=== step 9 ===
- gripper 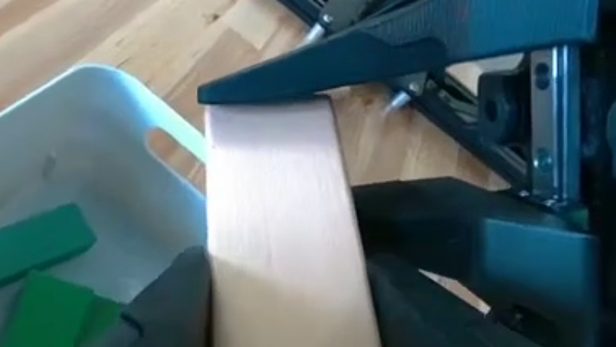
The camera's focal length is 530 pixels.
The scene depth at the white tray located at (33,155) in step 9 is 10.0 inches.
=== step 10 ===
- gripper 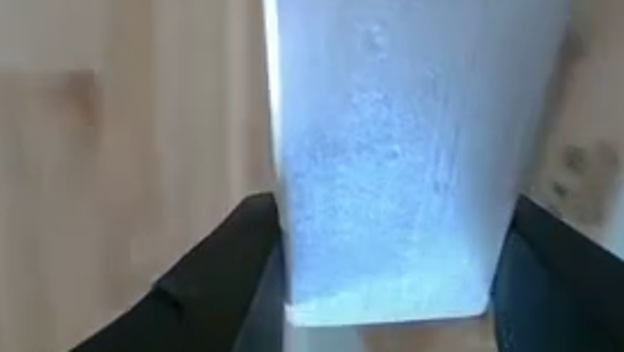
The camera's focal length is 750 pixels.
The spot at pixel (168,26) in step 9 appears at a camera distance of 16.4 inches.
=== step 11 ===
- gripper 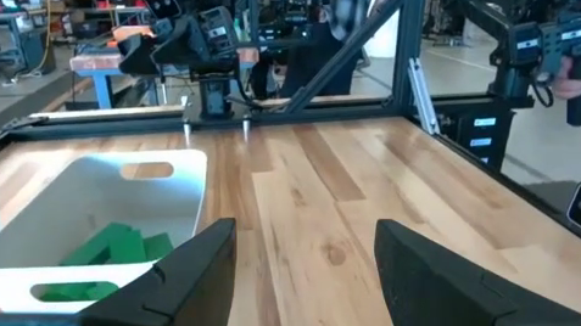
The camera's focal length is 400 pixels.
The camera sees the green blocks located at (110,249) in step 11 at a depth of 14.6 inches.
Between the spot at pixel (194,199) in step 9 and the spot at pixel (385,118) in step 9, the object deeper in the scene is the spot at pixel (385,118) in step 9.
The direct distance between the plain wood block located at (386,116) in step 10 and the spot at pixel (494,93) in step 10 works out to 0.5 inches.
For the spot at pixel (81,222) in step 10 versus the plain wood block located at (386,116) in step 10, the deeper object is the spot at pixel (81,222) in step 10.
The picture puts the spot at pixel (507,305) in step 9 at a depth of 5.0 inches.
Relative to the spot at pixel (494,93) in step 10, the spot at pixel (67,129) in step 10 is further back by 5.9 inches.
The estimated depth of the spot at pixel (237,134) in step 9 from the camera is 4.6 inches.
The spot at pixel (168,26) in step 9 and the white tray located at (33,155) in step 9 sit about 7.7 inches from each other.
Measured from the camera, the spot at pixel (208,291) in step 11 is 2.8 inches away.
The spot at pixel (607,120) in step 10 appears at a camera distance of 9.4 inches.
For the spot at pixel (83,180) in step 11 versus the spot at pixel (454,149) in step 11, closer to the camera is the spot at pixel (83,180) in step 11.
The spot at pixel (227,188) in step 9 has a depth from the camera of 4.2 inches.
